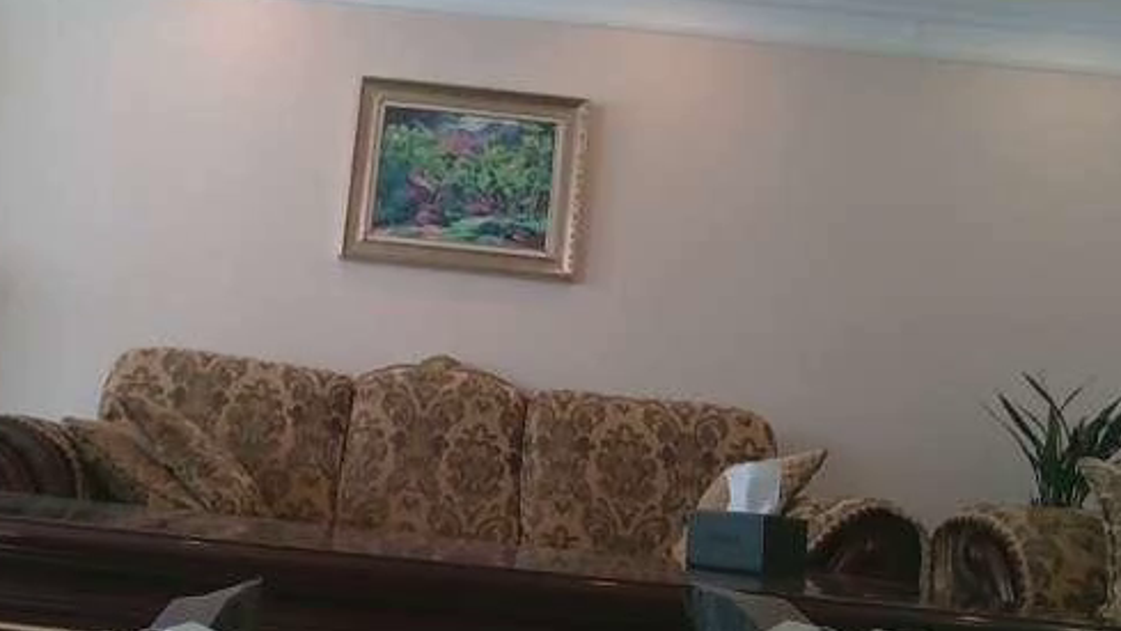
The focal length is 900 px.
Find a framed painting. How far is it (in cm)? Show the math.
Position in the image: (466, 180)
Opposite edges: (355, 166), (585, 191)
Apparent size = sqrt((585 - 355)^2 + (191 - 166)^2) = 231 px
Actual size ≈ 78.8 cm
Distance from the camera = focal length * actual size / apparent size = 900 * 78.8 / 231 = 307.0 cm
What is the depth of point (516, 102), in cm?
308.0
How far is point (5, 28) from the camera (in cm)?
311.7
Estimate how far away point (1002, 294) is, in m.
3.016
